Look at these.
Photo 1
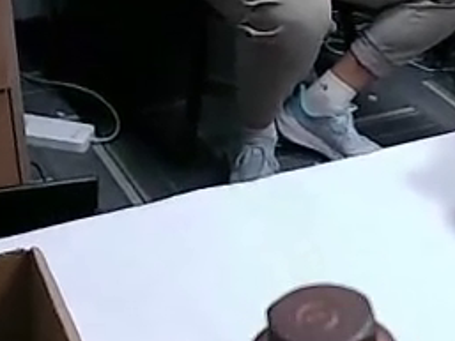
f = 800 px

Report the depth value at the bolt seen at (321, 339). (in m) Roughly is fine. 0.1 meters.
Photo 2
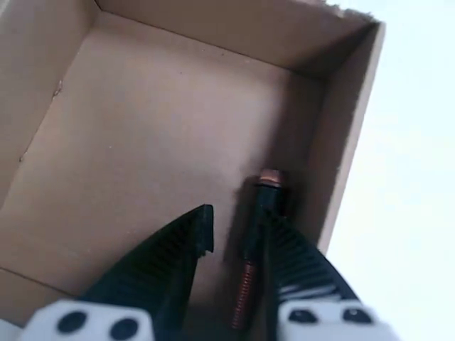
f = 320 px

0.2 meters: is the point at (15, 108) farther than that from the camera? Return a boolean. False
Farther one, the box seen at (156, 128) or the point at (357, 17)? The box seen at (156, 128).
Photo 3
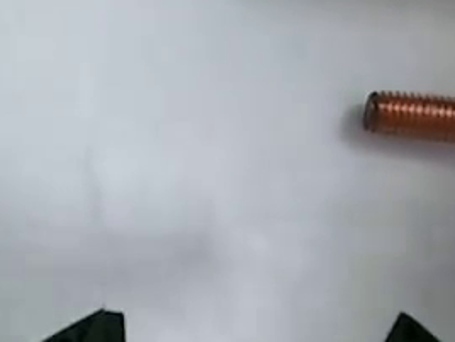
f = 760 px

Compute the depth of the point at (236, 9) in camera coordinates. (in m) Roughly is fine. 0.2 meters.
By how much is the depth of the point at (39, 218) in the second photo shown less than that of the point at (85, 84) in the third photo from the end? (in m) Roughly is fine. 1.9 meters.
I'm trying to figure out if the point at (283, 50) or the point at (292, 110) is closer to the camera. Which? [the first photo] The point at (283, 50).
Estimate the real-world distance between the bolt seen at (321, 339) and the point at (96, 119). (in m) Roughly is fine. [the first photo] 1.8 meters.
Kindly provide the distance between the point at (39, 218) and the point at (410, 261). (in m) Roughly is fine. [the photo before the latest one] 0.2 meters.
